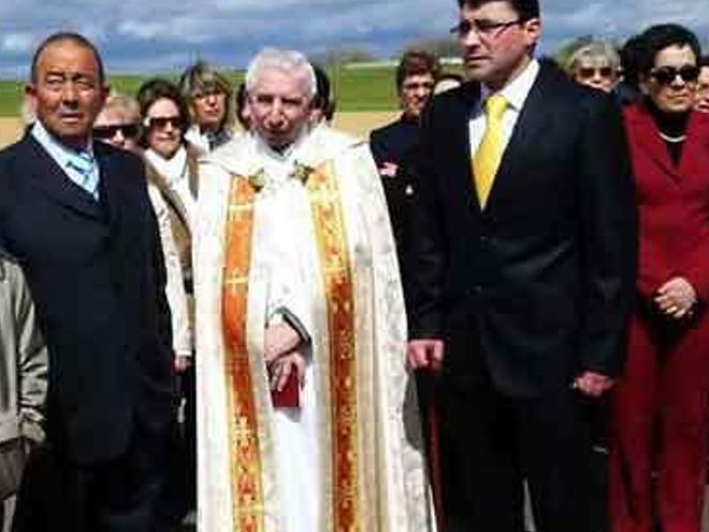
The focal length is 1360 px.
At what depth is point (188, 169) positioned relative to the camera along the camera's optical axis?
606cm

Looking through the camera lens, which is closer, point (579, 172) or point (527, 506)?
point (579, 172)

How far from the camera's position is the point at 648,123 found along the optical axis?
5119mm

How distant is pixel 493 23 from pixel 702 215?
1.55 m

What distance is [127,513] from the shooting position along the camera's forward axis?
4.40 m

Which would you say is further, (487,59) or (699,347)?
(699,347)

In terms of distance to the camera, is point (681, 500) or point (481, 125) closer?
point (481, 125)

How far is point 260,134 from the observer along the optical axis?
4488 millimetres

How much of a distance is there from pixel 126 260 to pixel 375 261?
0.86m

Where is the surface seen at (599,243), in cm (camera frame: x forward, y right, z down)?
(416, 75, -7)

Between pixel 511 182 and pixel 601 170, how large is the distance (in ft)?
0.89

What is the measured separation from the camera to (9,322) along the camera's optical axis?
11.2 feet

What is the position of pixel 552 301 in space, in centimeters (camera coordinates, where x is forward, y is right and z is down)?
(422, 61, 11)

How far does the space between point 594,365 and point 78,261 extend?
161cm

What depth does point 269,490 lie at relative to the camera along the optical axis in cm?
461

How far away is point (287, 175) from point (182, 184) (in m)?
1.54

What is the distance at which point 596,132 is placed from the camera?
4.13m

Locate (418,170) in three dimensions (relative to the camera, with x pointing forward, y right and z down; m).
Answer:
(4.49, 0.21, -0.32)

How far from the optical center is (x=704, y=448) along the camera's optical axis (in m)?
5.36

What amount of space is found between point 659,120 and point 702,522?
1.69m

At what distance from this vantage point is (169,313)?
15.0ft
